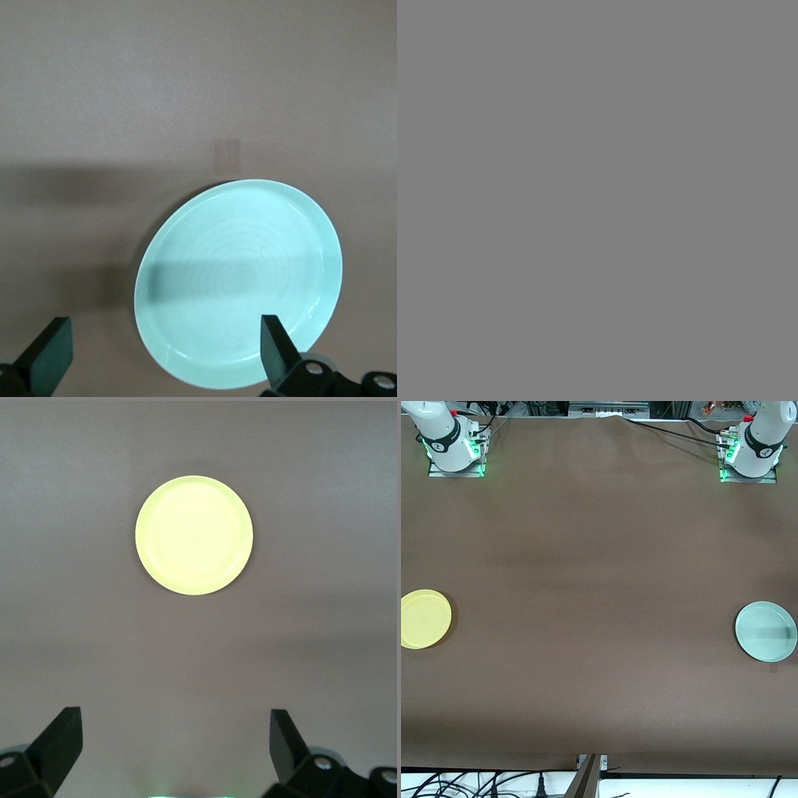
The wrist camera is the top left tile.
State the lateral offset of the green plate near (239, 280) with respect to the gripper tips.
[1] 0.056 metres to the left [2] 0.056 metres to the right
2
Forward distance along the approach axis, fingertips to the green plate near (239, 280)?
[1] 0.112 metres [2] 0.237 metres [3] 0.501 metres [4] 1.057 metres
1
